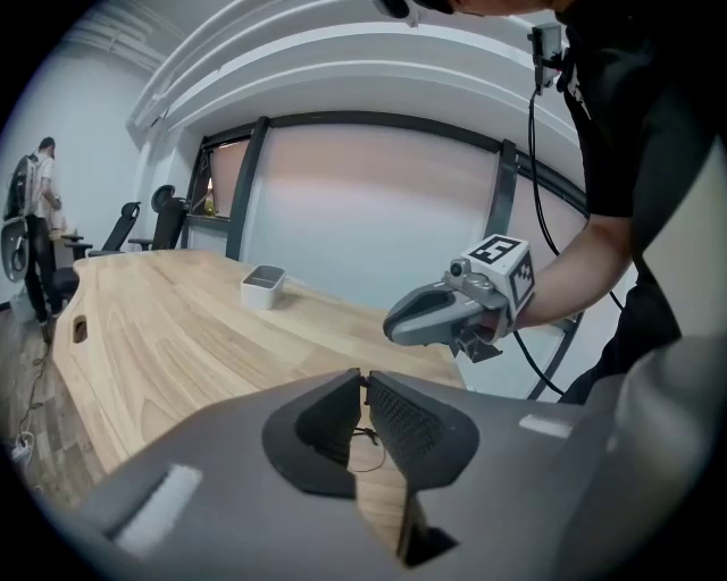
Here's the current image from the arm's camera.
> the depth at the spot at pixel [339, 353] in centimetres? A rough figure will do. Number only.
33
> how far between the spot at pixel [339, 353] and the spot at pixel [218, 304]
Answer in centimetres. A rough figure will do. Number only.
34
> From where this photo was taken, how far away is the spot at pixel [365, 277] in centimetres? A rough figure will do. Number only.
107
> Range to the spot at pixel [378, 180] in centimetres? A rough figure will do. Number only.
94
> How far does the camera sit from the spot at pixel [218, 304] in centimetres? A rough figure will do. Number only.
36
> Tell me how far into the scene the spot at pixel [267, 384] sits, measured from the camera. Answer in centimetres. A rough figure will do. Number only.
21
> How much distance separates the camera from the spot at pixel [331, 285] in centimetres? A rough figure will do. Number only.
113
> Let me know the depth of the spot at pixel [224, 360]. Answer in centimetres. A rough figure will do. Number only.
22
